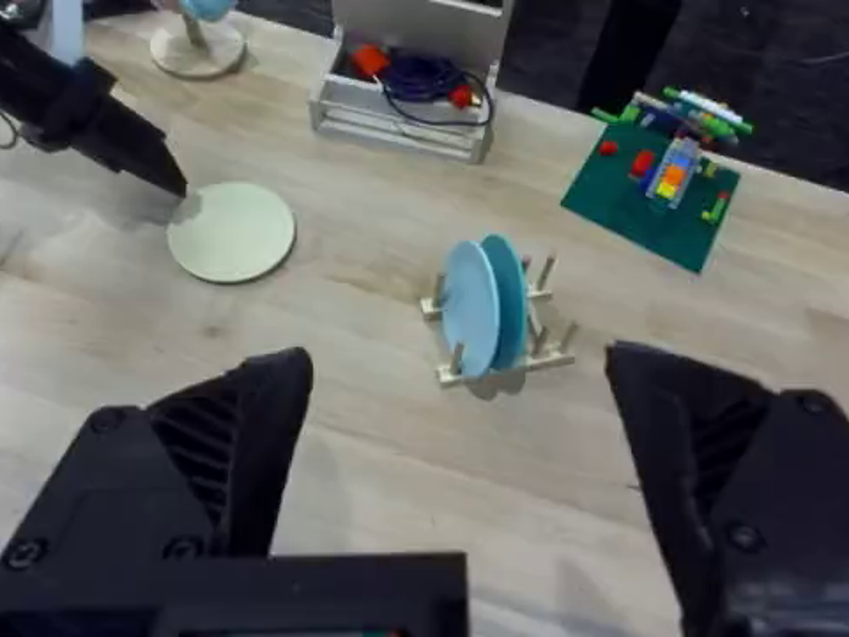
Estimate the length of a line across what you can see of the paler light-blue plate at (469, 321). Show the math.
Physical span ≈ 10.9 cm
Opposite edges: (471, 241), (471, 376)
Span in the image = 376 − 241 = 135 px
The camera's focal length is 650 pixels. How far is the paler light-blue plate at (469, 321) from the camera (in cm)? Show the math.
Distance from the camera = focal length × physical span / span in the image = 650 × 10.9 / 135 = 52.5 cm
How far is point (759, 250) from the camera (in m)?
0.691
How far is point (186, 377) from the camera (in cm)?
54.3
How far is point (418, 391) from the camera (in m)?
0.563
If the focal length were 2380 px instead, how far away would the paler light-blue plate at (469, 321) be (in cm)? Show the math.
Distance from the camera = focal length × physical span / span in the image = 2380 × 10.9 / 135 = 192.2 cm
